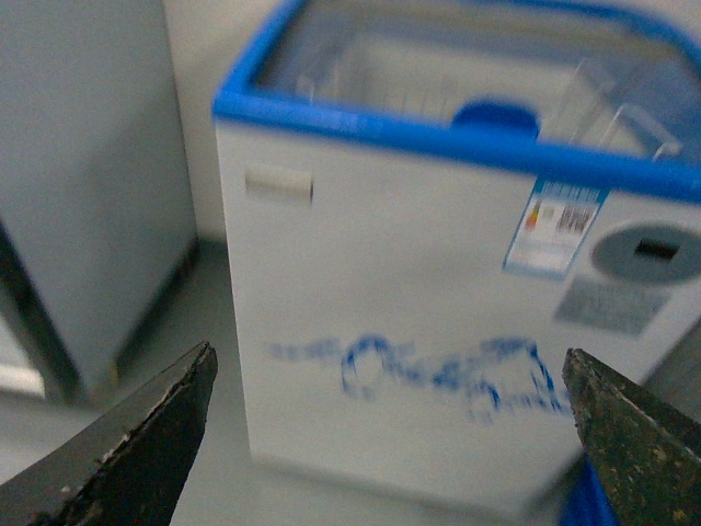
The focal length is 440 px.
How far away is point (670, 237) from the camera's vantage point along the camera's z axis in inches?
14.50

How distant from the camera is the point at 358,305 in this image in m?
0.49

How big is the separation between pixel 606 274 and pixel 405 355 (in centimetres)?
23.1

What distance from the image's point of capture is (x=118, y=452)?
0.216 feet

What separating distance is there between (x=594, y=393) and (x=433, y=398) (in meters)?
0.50

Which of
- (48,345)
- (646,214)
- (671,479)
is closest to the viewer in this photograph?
(671,479)

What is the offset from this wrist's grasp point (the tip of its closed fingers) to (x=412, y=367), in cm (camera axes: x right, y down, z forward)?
(6.7, 9.8, 43.0)

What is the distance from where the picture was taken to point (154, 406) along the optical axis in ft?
0.25

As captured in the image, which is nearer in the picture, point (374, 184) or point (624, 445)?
point (624, 445)

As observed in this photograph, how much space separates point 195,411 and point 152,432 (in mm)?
16

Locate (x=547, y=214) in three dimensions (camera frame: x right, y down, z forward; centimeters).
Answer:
(17.0, -4.8, 37.6)

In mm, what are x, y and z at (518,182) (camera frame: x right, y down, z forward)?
(142, -73, 367)

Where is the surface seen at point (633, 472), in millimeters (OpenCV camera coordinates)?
(52, 38, 80)

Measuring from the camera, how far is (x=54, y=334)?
2.403 feet

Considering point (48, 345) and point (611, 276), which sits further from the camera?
point (48, 345)

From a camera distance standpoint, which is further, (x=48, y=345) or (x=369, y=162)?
(x=48, y=345)

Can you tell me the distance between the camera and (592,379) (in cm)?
9.1

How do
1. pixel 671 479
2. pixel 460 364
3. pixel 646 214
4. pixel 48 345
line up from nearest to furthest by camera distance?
pixel 671 479 < pixel 646 214 < pixel 460 364 < pixel 48 345

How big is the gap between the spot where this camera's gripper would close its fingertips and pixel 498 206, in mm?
316

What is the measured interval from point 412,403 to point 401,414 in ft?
0.10

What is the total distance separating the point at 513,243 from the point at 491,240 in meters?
0.02

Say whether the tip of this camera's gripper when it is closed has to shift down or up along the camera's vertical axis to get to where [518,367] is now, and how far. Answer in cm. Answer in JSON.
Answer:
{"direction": "down", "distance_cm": 9.1}

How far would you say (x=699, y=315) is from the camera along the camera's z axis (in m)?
0.41

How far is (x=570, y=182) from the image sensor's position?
0.36 m

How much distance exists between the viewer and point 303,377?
0.59 m

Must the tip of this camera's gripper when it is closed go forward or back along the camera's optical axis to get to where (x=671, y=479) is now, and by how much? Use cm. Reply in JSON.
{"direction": "back", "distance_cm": 3.0}

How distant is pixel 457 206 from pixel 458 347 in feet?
0.59
